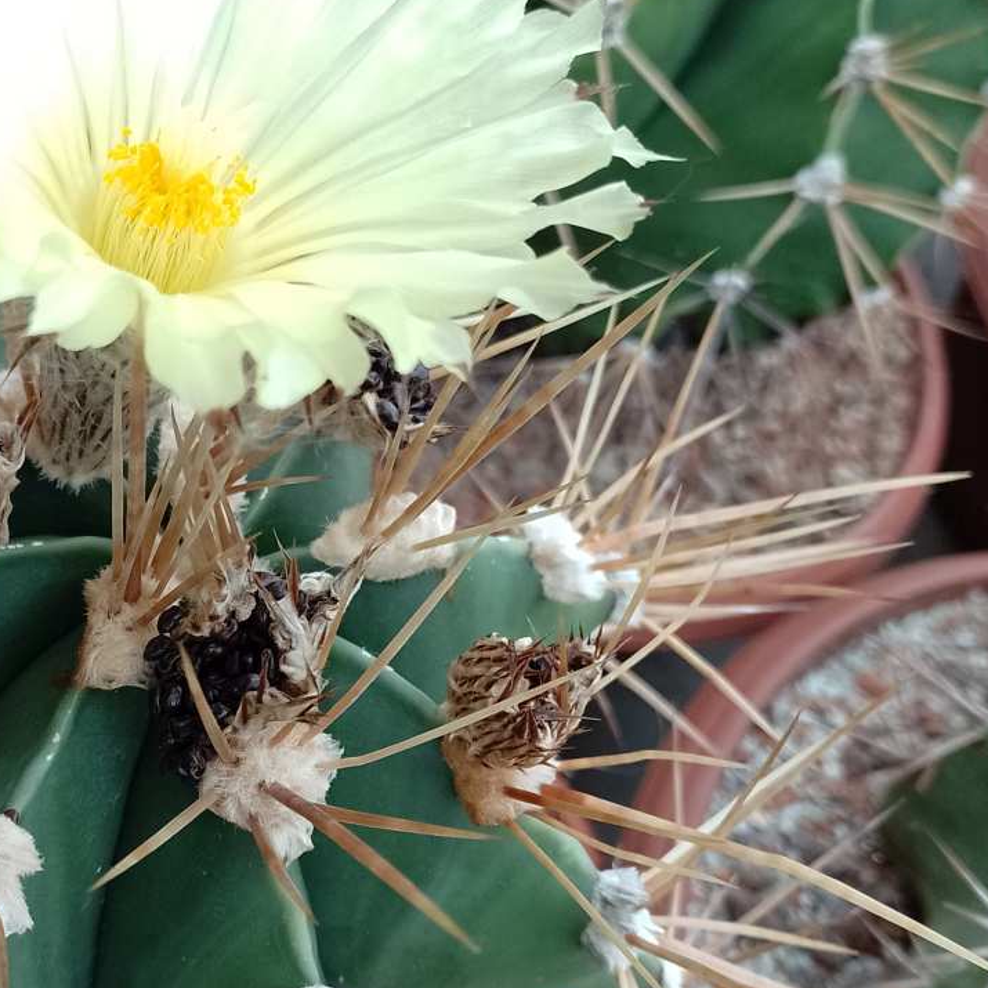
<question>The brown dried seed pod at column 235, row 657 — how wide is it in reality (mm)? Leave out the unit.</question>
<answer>15</answer>
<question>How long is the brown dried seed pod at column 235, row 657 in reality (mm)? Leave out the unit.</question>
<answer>24</answer>
